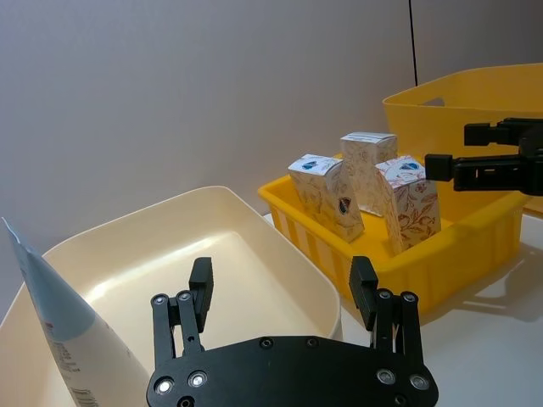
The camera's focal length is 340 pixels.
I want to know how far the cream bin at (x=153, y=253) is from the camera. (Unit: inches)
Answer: 18 in
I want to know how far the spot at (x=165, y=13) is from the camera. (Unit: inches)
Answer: 16 in
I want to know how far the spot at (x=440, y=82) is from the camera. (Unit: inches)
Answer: 22 in
